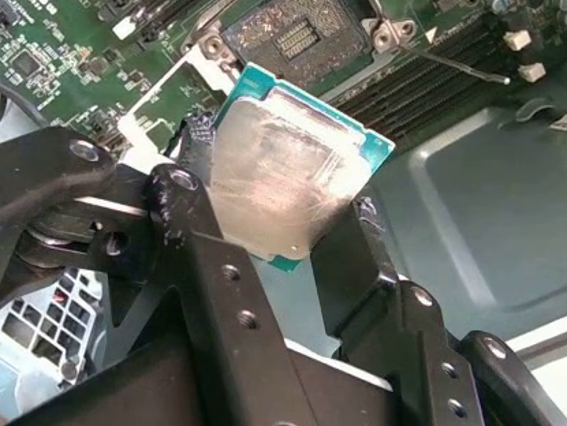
**Question:** Using depth, how far is the point at (58, 260) from the cpu at (275, 172)?
a) 6 cm
b) 3 cm
c) 10 cm
d) 4 cm
**Answer:** a

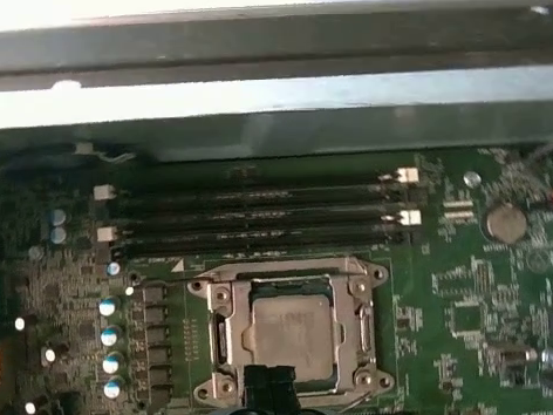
**Question:** Using depth, how far is the point at (353, 342) from the cpu cover at (217, 331)?
a) 7 cm
b) 12 cm
c) 22 cm
**Answer:** a

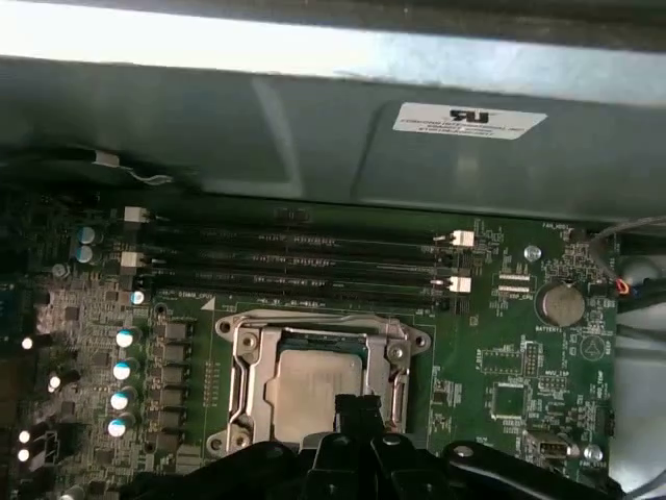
**Question:** Using depth, how far is the cpu cover at (248, 349) from the round coin battery at (560, 303)?
a) 27 cm
b) 15 cm
**Answer:** b

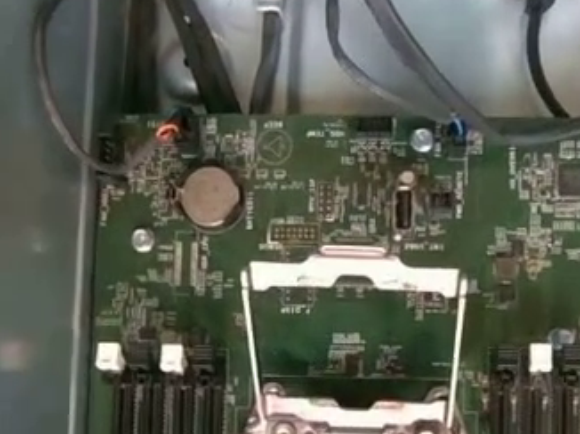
**Question:** Using depth, how far is the point at (372, 285) from the point at (66, 91)?
a) 12 cm
b) 6 cm
**Answer:** a

